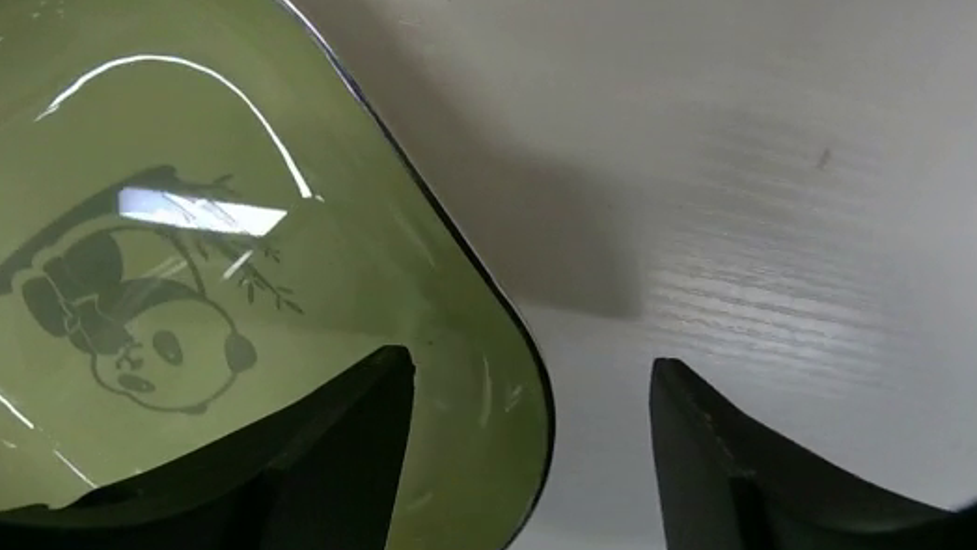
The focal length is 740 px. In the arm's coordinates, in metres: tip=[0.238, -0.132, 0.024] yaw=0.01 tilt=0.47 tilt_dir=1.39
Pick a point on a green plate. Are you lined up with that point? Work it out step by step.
Green plate: at (196, 224)
Going straight down, the gripper lands at: (525, 368)
Error right in the image ≈ -0.065 m
Error up in the image ≈ 0.028 m
Image right, in the arm's axes = (cos(yaw), sin(yaw)) = (cos(0.01), sin(0.01)) = (1.000, 0.010)
Image up, in the arm's axes = (-sin(yaw), cos(yaw)) = (-0.010, 1.000)
Move = error right × image right + error up × image up = -0.065 × (1.000, 0.010) + 0.028 × (-0.010, 1.000) = (-0.065, 0.027) m
New position = tip + move = (0.238, -0.132) + (-0.065, 0.027) = (0.173, -0.105) m
Length of the move = √((-0.065)² + 0.027²) = 0.070 m
Lined up (within 0.02 m)? 0.070 ≥ 0.02, so no
